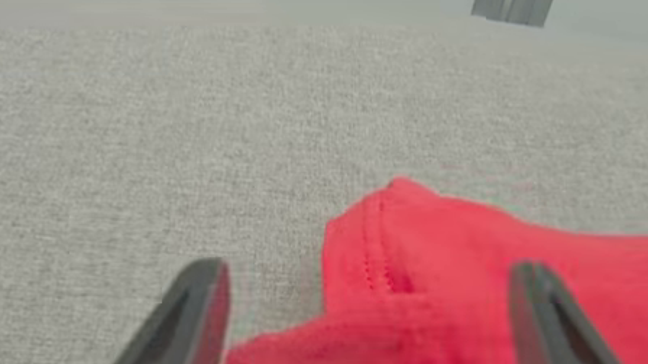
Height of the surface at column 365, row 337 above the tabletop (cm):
2.9
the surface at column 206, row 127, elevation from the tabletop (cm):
0.0
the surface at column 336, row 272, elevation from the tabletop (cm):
1.9
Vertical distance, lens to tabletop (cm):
15.9
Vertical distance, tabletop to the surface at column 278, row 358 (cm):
2.3
